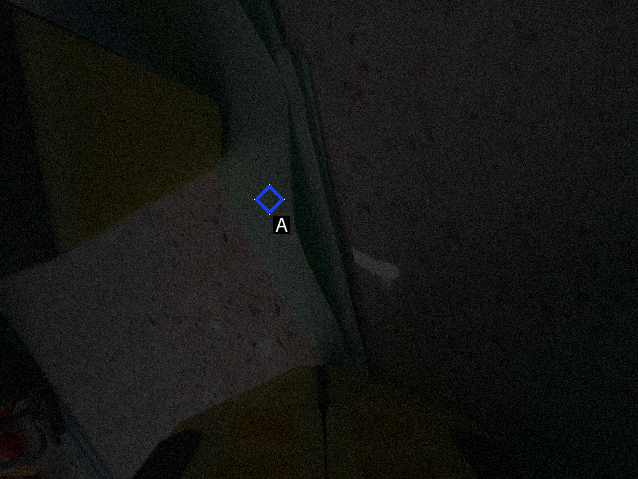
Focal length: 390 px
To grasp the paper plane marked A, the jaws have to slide left.
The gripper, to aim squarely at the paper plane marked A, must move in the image up.
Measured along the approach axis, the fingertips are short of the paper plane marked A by 1.4 centimeters.
